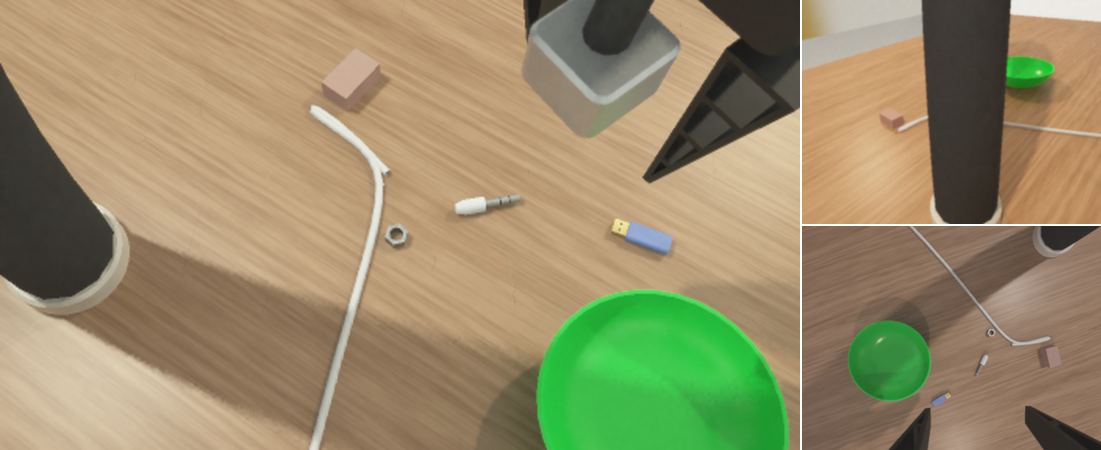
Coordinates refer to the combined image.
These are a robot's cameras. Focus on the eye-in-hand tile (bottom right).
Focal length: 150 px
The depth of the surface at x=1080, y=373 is 37 cm.
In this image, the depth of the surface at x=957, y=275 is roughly 33 cm.
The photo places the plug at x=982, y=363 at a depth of 34 cm.
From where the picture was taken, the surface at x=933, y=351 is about 34 cm away.
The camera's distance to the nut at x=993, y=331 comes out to 34 cm.
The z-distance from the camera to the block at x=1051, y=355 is 34 cm.
